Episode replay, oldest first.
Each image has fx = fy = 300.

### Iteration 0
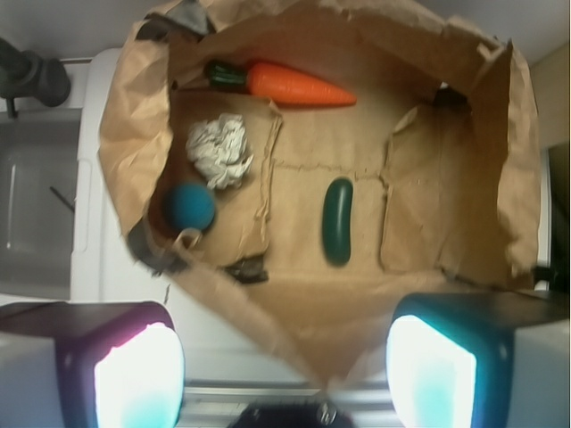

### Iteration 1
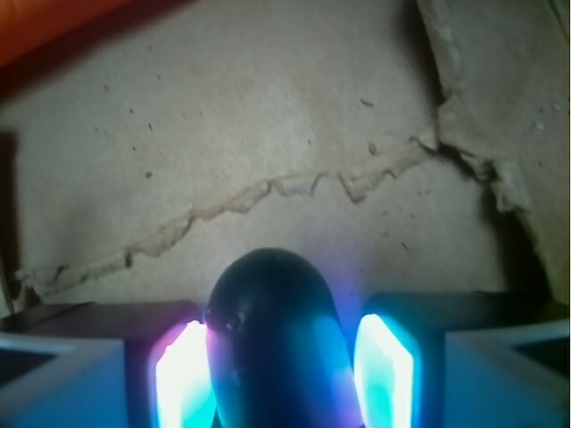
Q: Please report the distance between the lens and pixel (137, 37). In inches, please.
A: 2.7 inches
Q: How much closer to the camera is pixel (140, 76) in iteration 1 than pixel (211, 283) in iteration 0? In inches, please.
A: 2.6 inches
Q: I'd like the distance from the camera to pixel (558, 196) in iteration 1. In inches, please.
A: 2.4 inches
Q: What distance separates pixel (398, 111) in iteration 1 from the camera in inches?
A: 2.6 inches
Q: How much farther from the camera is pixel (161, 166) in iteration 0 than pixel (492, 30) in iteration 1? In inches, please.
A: 3.6 inches
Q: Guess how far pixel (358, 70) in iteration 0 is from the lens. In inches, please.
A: 9.8 inches
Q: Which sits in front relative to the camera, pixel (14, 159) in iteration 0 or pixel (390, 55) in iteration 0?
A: pixel (390, 55) in iteration 0
